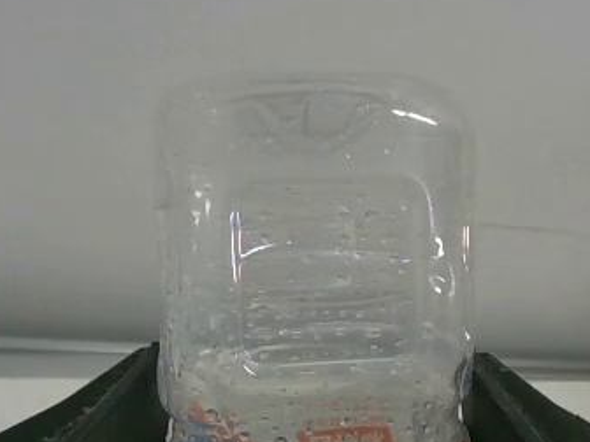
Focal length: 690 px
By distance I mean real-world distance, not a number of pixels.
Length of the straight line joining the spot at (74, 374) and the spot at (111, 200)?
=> 5.4 in.
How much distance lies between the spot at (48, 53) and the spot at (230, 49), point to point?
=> 4.2 in.
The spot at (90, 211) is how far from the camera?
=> 19.9 in.
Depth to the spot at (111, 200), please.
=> 19.8 in.
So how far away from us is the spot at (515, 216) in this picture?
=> 23.2 in.
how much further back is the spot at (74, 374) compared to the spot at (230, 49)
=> 3.4 in.
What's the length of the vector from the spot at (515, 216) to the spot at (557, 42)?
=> 6.5 in.
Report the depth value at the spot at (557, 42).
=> 18.8 in.
